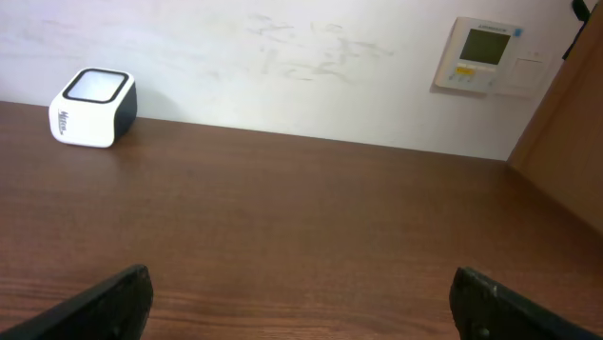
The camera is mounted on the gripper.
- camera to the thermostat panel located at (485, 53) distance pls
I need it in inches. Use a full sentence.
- The distance between the lens and the thermostat panel located at (485, 53) is 23.6 in.
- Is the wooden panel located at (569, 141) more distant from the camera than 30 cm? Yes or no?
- Yes
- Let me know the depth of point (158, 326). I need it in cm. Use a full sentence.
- Point (158, 326) is at a depth of 24.8 cm.
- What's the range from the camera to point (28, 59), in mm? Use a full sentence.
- The distance between the lens and point (28, 59) is 528 mm.
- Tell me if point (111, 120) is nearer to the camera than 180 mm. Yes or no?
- No
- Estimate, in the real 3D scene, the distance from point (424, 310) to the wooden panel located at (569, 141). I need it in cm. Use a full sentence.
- distance from point (424, 310) to the wooden panel located at (569, 141) is roughly 53.3 cm
